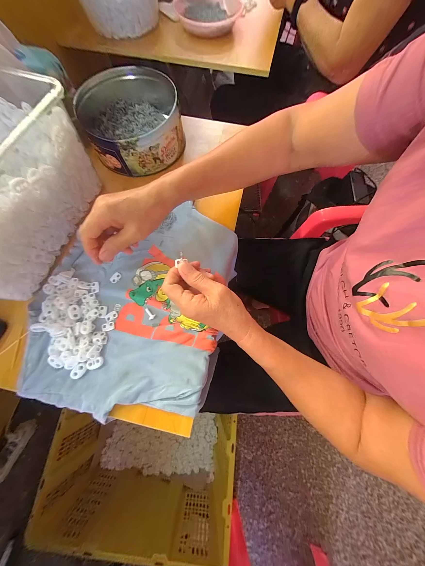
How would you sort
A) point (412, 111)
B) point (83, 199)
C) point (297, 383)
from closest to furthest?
point (412, 111) < point (297, 383) < point (83, 199)

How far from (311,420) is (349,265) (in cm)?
21.3

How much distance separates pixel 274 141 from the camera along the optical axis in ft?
0.843

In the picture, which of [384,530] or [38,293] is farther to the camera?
[384,530]

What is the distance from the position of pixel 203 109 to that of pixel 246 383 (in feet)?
3.919

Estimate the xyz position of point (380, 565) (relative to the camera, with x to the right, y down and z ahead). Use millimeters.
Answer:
(537, 905, 583)

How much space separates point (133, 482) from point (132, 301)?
2.305 ft

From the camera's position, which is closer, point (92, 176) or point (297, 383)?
point (297, 383)

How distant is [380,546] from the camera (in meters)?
0.597

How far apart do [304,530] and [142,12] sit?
1.645 metres

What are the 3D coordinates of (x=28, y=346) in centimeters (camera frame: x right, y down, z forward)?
(-27.2, 9.3, 26.9)

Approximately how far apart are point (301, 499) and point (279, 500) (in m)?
0.078

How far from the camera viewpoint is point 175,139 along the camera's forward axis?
34.8cm

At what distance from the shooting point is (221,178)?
0.267m

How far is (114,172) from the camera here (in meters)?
0.369

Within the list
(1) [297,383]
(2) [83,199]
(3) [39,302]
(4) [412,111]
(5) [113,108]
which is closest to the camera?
(4) [412,111]

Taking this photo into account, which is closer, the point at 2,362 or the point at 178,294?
the point at 178,294

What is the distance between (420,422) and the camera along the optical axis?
0.553 ft

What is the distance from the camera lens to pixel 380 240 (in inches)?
8.02

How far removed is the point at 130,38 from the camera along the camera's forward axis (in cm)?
50.8

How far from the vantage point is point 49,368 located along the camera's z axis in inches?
10.09

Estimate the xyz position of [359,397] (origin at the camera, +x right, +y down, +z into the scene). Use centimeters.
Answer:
(19.7, 15.4, 24.4)

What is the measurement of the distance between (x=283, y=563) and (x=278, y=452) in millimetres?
301
